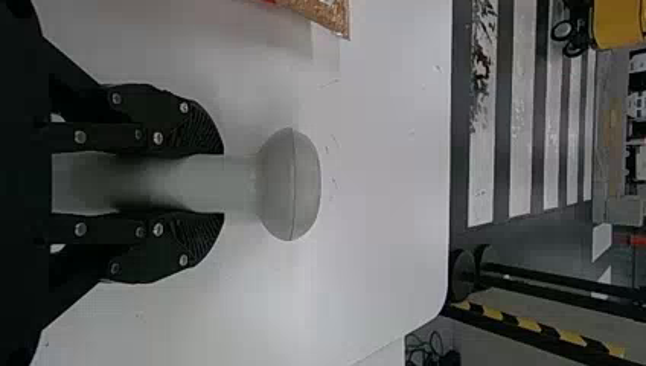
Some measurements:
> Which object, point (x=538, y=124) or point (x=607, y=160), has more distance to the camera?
Point (x=607, y=160).
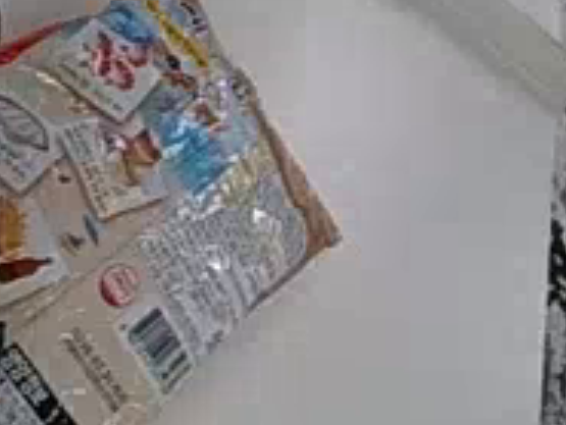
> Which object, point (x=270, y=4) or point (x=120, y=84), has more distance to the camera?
Point (x=270, y=4).
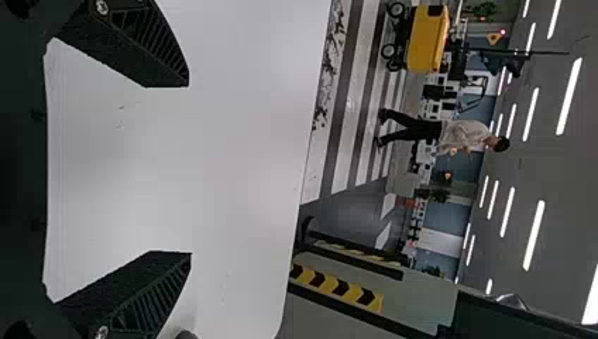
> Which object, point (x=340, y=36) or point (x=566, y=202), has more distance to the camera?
Point (x=566, y=202).
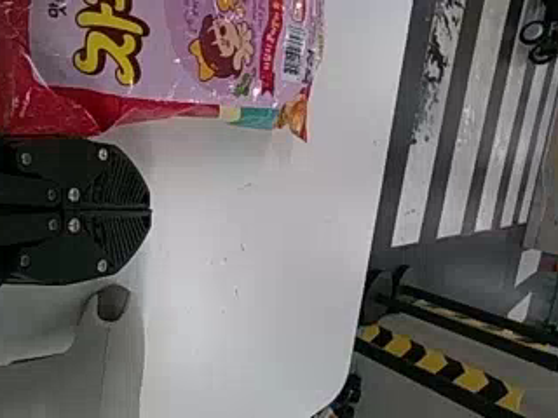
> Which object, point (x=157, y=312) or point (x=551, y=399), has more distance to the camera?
Point (x=551, y=399).
